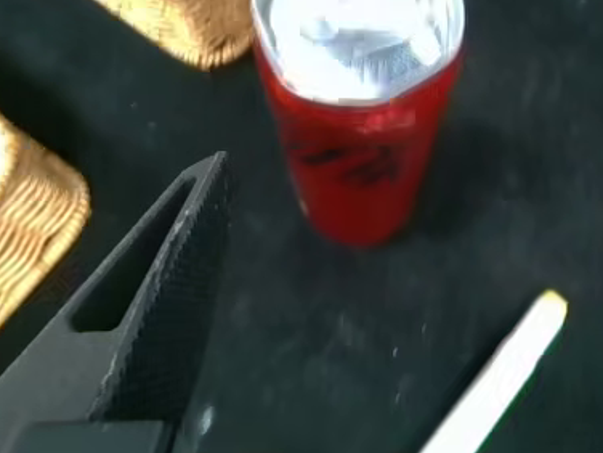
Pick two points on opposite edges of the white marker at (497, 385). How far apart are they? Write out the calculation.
Actual size ~ 1.8 cm
Endpoints: (481, 373), (514, 398)
Size in pixels = sqrt((514 - 481)**2 + (398 - 373)**2) = 41 px
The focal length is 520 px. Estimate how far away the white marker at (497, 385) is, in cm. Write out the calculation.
Depth = focal length * actual size / size in pixels = 520 * 1.8 / 41 = 22.8 cm
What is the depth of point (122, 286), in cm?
8.4
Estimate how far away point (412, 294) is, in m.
0.251
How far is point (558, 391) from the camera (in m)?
0.240
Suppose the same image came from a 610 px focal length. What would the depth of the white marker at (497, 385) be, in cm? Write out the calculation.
Depth = focal length * actual size / size in pixels = 610 * 1.8 / 41 = 26.8 cm
